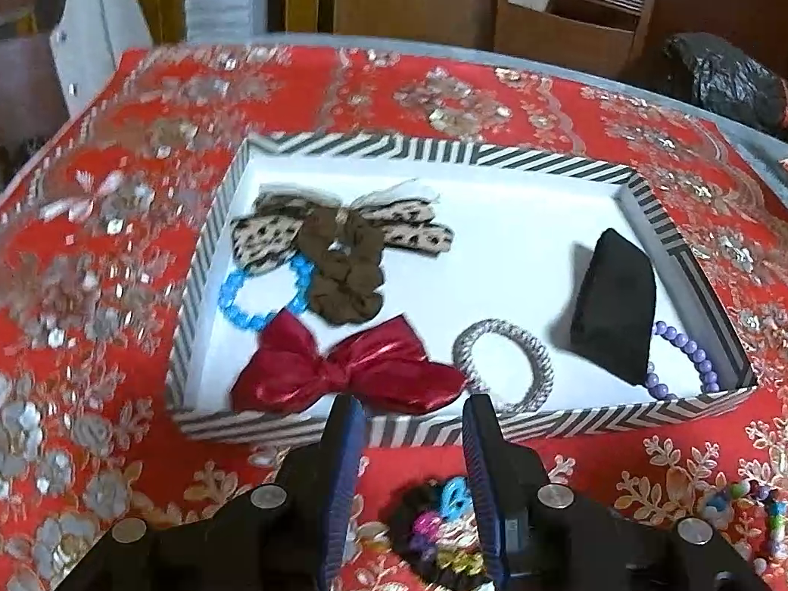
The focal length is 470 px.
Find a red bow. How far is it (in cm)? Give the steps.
Pixel: (382, 366)
Edge pixels: (250, 360), (454, 367)
Span in the image = √((454 - 250)² + (367 - 360)²) = 204 px
Physical span ≈ 10.3 cm
Depth = focal length × physical span / span in the image = 470 × 10.3 / 204 = 23.7 cm
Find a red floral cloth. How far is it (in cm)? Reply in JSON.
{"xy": [25, 427], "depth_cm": 18.4}
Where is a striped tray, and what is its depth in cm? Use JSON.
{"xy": [702, 315], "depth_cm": 28.5}
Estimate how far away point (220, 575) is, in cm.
5.8
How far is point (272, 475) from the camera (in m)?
0.200
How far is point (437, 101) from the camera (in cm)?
47.9
